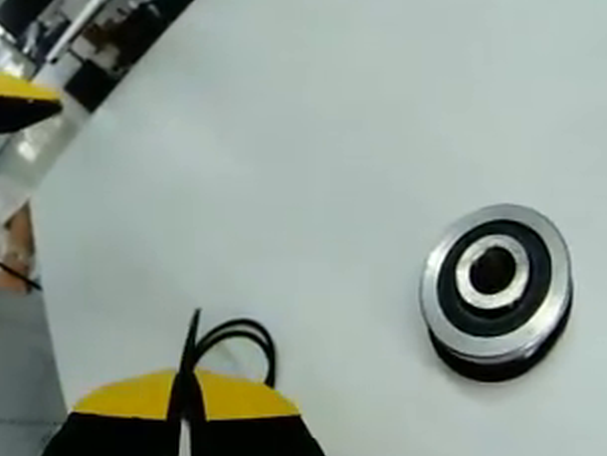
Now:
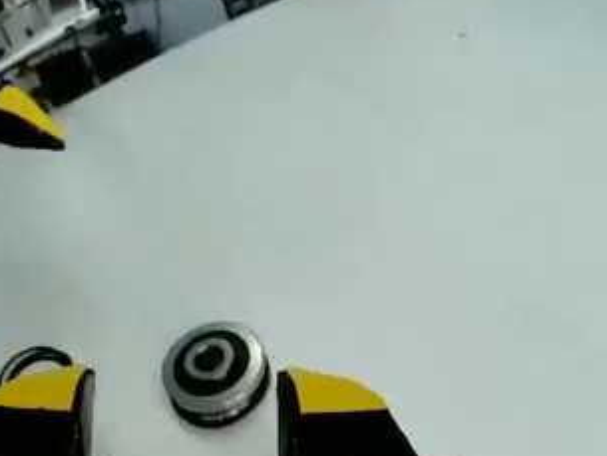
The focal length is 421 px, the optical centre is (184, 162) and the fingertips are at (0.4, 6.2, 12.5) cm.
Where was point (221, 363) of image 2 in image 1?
[514, 274]
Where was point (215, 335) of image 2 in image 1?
[493, 230]
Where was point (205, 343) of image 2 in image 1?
[482, 245]
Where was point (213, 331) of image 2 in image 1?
[488, 224]
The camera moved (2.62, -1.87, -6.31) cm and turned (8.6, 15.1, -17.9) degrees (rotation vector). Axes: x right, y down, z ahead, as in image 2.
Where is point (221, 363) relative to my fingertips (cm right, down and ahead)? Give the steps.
Same point in image 1: (514, 274)
Lens distortion: too large to triangulate
Depth ≈ 14.9 cm
Right of the camera ≈ 1.5 cm
Down from the camera ≈ 7.7 cm
From the fingertips = (right, down, depth) - fingertips = (1.5, 7.7, 14.9) - (0.4, 6.2, 12.5) = (1.1, 1.5, 2.4) cm
Between the fingers? no
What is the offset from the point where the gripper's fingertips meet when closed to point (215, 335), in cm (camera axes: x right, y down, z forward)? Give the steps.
Same point in image 1: (493, 230)
Lens distortion: too large to triangulate
Depth ≈ 16.1 cm
Right of the camera ≈ 1.3 cm
Down from the camera ≈ 7.0 cm
From the fingertips = (right, down, depth) - fingertips = (1.3, 7.0, 16.1) - (0.4, 6.2, 12.5) = (0.9, 0.8, 3.6) cm
Between the fingers? no
